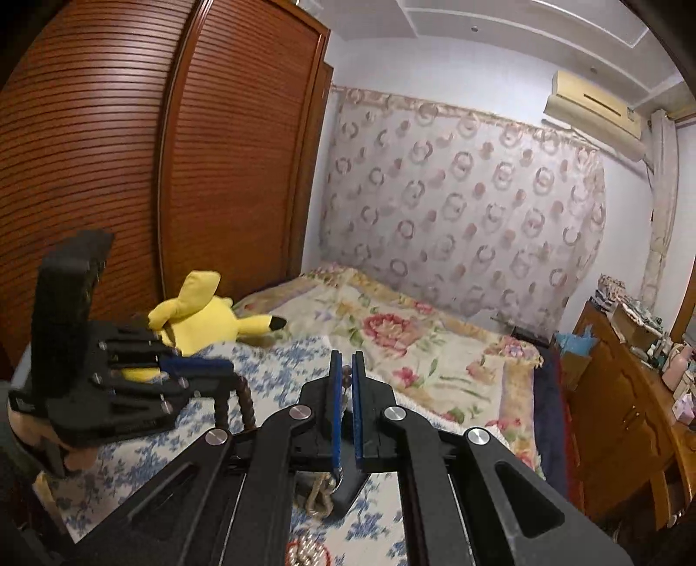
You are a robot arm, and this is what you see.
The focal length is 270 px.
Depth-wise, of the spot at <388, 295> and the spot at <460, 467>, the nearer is the spot at <460, 467>.
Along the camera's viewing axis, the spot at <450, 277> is 78.1 in out.
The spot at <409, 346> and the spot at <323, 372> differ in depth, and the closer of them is the spot at <323, 372>.
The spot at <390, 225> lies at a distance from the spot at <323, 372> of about 62.0 in.
